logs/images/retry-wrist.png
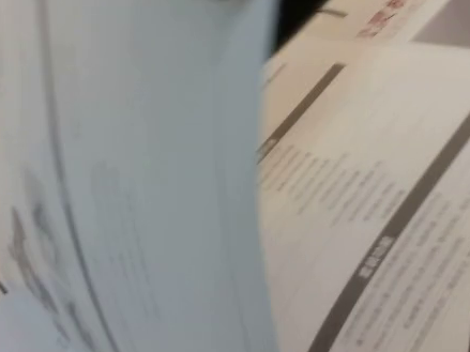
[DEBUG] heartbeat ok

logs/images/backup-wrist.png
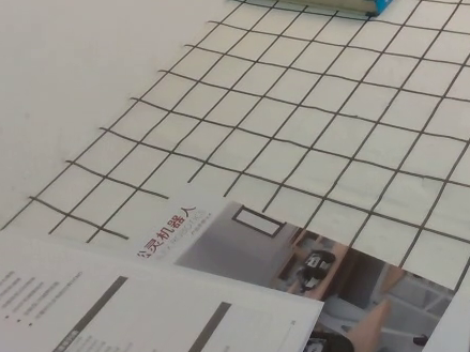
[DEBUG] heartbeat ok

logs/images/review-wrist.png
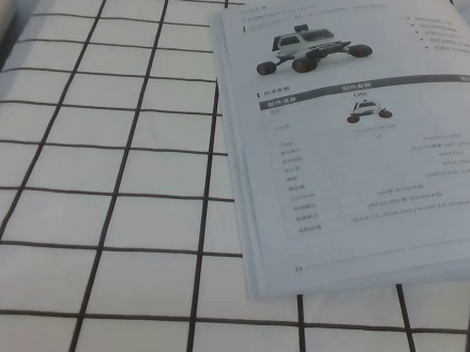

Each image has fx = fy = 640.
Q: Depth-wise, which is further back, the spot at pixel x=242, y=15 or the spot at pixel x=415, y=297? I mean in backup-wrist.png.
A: the spot at pixel x=242, y=15
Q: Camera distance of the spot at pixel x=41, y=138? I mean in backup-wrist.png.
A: 58.6 cm
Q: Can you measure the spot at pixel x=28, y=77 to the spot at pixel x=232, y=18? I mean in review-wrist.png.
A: 16.2 cm
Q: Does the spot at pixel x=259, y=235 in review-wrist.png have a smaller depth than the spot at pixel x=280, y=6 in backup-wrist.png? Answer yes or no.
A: yes
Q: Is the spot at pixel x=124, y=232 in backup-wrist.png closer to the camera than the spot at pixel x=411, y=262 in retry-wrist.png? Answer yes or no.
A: no
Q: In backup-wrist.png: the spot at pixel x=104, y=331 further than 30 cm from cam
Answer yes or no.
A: yes
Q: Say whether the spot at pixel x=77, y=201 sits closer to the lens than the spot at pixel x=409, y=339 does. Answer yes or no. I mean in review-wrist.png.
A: no
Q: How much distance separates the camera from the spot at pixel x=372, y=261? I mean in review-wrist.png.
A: 30.4 cm
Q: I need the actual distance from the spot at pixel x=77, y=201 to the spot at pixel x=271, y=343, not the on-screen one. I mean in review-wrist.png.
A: 12.9 cm
